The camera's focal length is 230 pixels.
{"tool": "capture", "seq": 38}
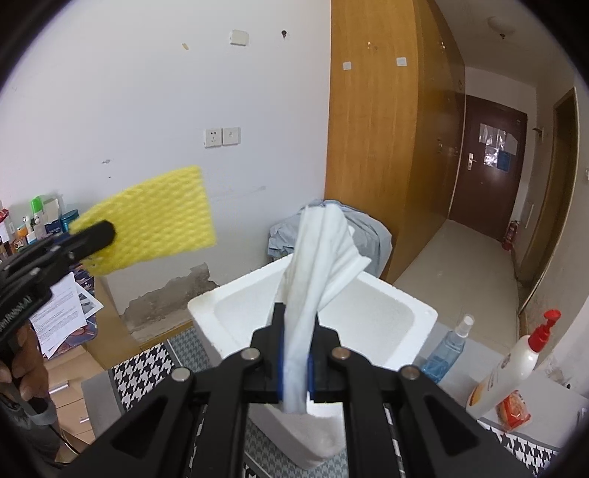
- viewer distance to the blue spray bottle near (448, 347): 22.8 centimeters
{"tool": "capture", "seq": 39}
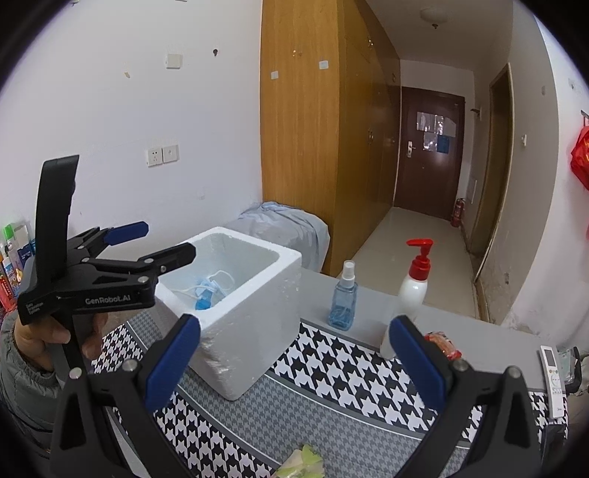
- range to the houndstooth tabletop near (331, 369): 30.2 centimeters
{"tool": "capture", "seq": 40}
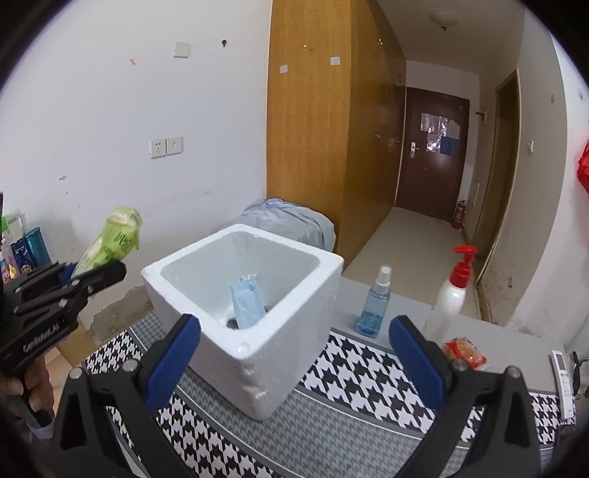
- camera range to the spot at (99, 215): 70.3 centimeters
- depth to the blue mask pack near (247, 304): 29.3 centimeters
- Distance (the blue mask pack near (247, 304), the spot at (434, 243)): 273.2 centimeters
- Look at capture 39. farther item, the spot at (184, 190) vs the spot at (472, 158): the spot at (472, 158)
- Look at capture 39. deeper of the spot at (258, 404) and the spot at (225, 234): the spot at (225, 234)
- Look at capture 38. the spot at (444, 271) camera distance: 180.0 centimeters
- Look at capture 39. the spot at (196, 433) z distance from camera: 19.3 centimeters
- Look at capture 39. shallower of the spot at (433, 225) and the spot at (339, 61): the spot at (339, 61)
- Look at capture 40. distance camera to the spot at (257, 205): 157.2 centimeters
